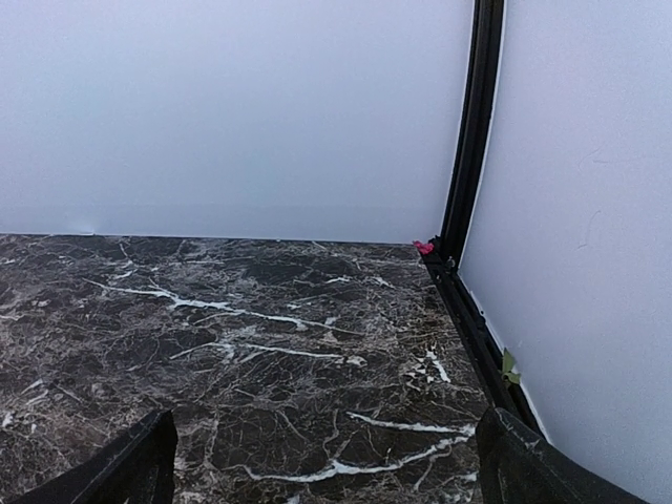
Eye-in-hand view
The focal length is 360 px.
> From the camera, how far is the spot at column 242, row 56?
a: 395 millimeters b: 821 millimeters
a
> From the camera, how far is the spot at column 131, row 217?
a: 1072 millimeters b: 491 millimeters
b
> From the camera, how far is the spot at column 580, row 405?
a: 452 millimeters b: 228 millimeters
b
> From the camera, how far is the spot at column 429, row 290?
a: 395 millimeters b: 619 millimeters c: 161 millimeters d: 252 millimeters
a
> From the camera, how far is the spot at column 281, row 135?
a: 1250 millimeters b: 748 millimeters c: 448 millimeters
c
